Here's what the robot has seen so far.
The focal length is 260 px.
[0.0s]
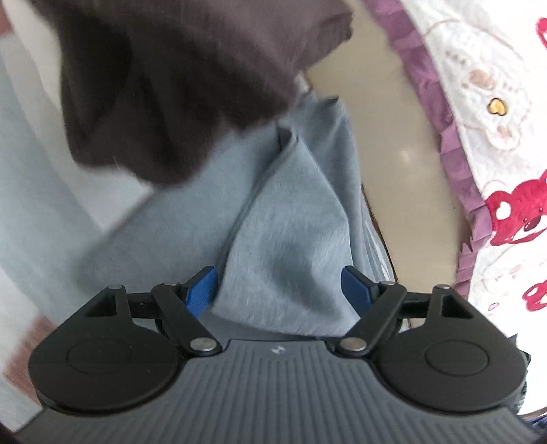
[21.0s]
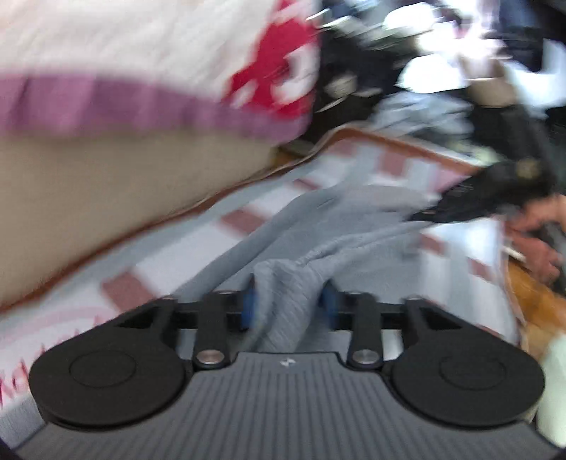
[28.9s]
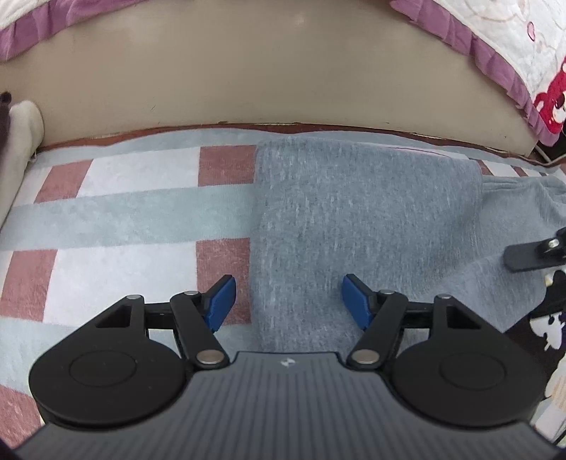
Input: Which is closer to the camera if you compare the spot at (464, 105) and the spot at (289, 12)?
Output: spot at (289, 12)
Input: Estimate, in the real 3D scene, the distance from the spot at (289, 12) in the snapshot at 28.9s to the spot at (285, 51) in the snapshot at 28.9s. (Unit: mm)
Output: 52
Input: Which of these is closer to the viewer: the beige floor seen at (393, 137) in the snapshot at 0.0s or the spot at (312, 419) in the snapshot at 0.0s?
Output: spot at (312, 419) in the snapshot at 0.0s
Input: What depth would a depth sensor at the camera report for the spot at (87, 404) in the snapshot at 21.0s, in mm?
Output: 37
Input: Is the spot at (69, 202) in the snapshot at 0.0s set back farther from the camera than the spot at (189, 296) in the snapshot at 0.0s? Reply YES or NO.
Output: YES
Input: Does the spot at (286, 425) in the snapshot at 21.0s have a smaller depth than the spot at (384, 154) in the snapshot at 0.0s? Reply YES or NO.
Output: YES
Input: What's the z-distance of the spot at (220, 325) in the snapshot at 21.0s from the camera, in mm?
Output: 80
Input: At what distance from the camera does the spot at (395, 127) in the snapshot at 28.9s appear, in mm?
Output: 373
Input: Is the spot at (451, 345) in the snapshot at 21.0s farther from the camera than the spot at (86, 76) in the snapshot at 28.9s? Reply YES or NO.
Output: NO
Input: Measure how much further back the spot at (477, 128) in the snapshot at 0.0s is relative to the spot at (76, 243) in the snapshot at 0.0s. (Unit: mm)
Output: 167
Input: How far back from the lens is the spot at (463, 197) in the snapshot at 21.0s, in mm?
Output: 199
